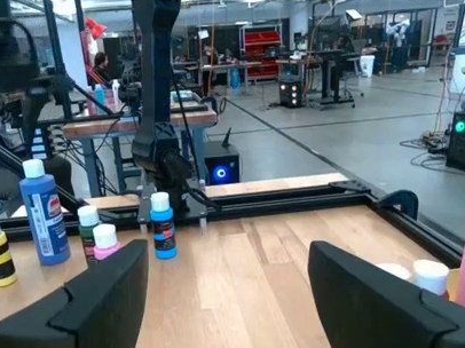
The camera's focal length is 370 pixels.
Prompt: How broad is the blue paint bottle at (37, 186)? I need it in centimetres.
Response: 4.7

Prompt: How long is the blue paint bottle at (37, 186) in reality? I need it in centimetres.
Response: 16.5

